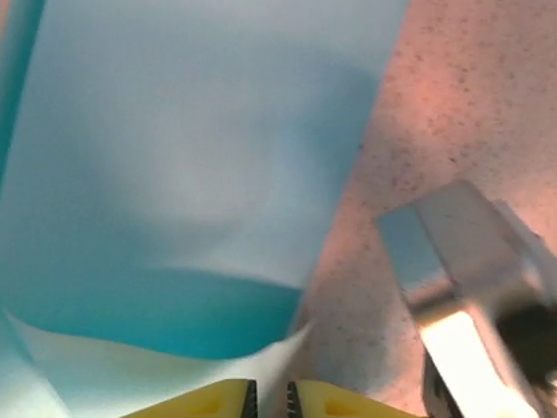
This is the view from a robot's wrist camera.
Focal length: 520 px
1. whats the distance gripper tips -> the light-blue paper sheet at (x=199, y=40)
7.2 cm.
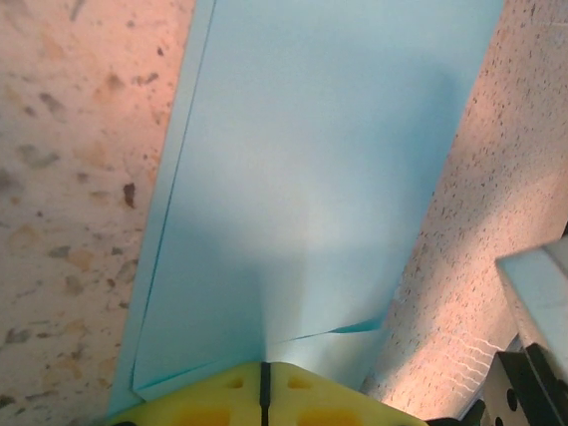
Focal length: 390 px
2. whats the distance gripper tips -> the light-blue paper sheet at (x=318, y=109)
6.3 cm.
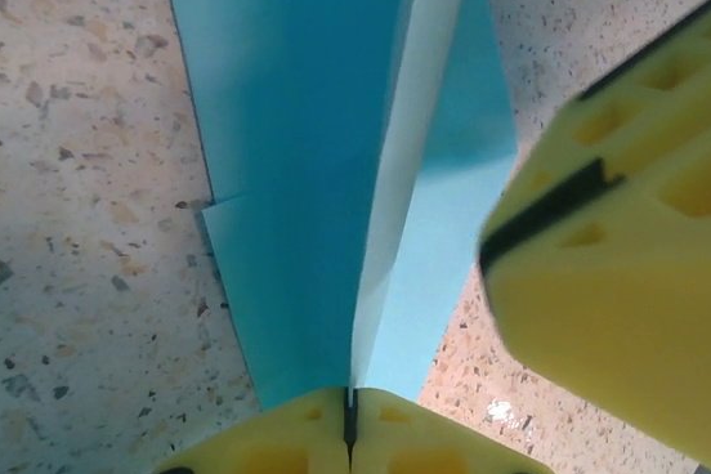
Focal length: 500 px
3. whats the distance gripper tips -> the light-blue paper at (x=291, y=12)
8.2 cm.
